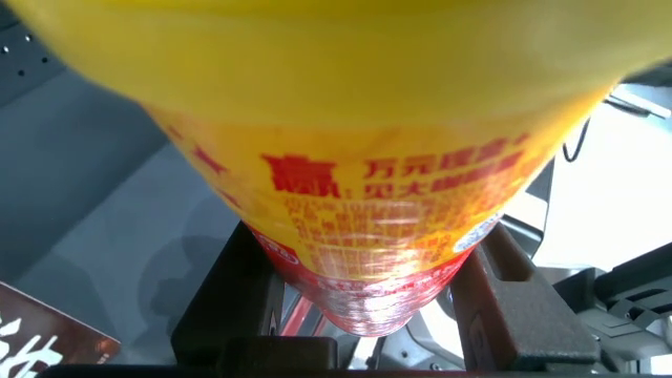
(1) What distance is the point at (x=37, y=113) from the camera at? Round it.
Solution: 0.32 m.
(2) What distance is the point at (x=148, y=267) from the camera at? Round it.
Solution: 0.26 m.
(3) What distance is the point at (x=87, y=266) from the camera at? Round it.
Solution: 0.25 m.
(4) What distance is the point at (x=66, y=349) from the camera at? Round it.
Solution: 0.18 m.
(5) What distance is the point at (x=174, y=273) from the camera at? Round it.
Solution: 0.26 m.
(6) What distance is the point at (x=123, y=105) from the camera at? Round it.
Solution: 0.34 m.
